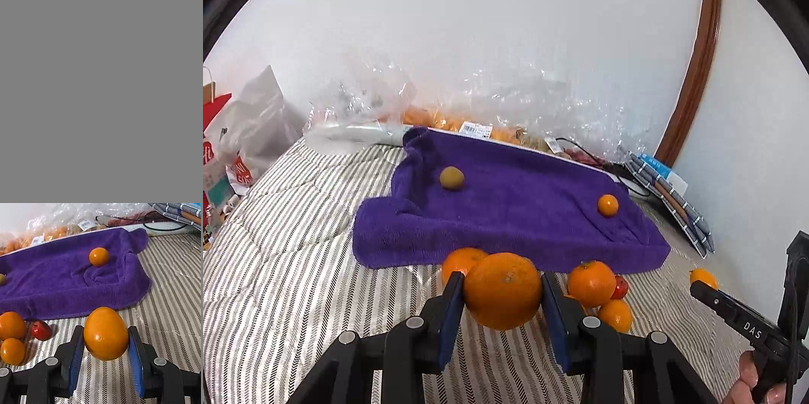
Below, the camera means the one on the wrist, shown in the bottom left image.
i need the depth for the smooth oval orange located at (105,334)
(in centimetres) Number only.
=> 10.0
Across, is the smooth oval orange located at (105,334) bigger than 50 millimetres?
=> Nope
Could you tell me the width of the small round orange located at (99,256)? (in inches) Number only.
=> 1.4
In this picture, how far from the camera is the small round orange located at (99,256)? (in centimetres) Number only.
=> 27.0
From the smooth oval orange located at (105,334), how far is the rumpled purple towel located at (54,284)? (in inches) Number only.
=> 7.7
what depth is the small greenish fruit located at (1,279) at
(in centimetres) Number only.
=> 30.9
